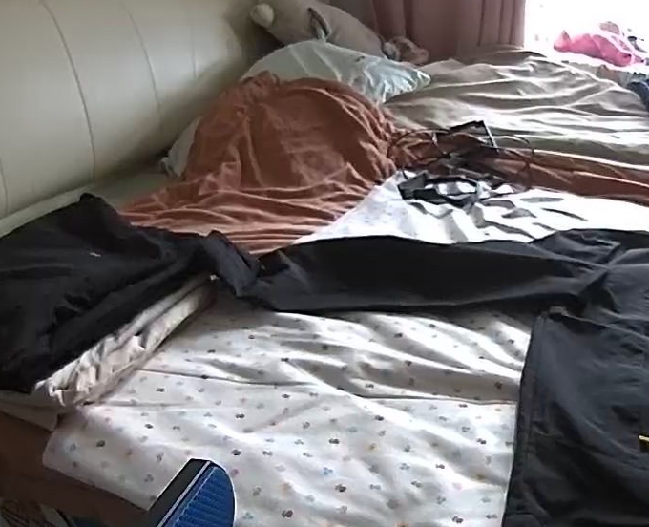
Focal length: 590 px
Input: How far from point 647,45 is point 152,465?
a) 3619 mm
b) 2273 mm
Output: b
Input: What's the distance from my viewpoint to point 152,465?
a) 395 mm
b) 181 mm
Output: a
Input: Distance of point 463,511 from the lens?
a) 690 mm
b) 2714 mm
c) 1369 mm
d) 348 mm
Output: d
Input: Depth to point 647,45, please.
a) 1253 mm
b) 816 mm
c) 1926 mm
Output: c
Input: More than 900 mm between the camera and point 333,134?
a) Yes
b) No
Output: a
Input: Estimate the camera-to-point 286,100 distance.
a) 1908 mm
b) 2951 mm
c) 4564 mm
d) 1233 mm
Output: d
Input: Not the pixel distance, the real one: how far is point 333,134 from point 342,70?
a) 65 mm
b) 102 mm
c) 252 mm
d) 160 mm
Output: c
